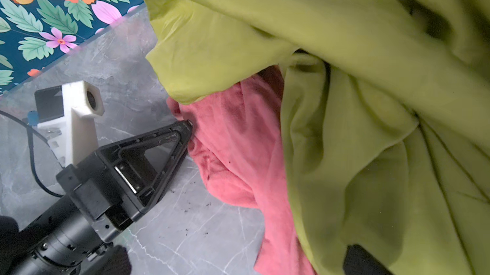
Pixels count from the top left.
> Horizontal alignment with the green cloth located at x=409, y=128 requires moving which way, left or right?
It's right for the green cloth located at x=409, y=128.
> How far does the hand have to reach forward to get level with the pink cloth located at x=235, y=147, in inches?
3.9 inches.
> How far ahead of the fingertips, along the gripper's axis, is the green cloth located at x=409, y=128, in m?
About 0.040 metres.
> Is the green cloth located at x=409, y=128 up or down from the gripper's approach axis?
You'd move up.
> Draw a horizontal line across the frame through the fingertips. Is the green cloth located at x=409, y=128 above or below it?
The green cloth located at x=409, y=128 appears above the fingertips in the frame.
